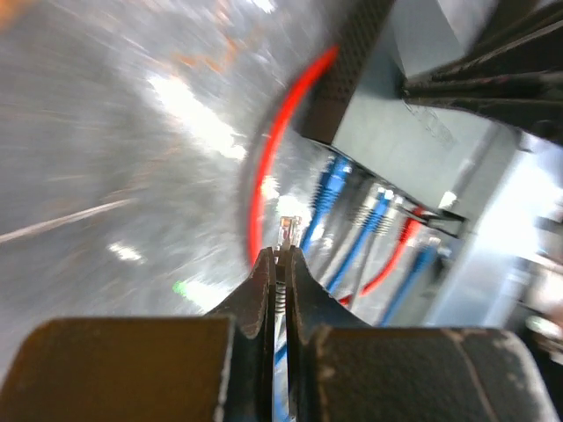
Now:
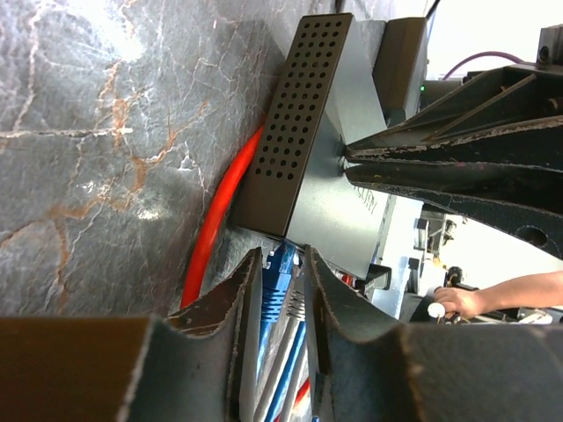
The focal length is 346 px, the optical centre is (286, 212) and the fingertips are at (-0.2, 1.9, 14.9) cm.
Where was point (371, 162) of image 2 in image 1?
[420, 87]
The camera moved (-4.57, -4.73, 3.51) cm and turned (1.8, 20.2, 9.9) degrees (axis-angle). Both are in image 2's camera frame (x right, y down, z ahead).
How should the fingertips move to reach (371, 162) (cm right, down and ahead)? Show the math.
Same point in image 1: (420, 87)
Lens distortion: small
Without the rotation = (420, 87) rotated by (-1.8, -20.2, -9.9) degrees = (271, 96)
Disparity in x = 271 - 371 = -100 px
Pixels from centre = 271 - 286 = -15 px
Depth = (focal length · move right - pixels from centre · move ahead) / disparity = (346 · (-4.57) - (-15) · 3.51) / (-100) = (-1581.22 - (-52.65)) / (-100) = -1528.57 / (-100) = 15.3 cm
Right of the camera = (x - centre x) · depth / focal length = (371 - 286) · 15.3 / 346 = 3.8 cm
Down from the camera = (y - centre y) · depth / focal length = (162 - 212) · 15.3 / 346 = -2.2 cm
Offset = (right, down, depth) - fingertips = (3.8, -2.2, 15.3) - (-0.2, 1.9, 14.9) = (4.0, -4.1, 0.4) cm
Would the fingertips close on that exact spot? no
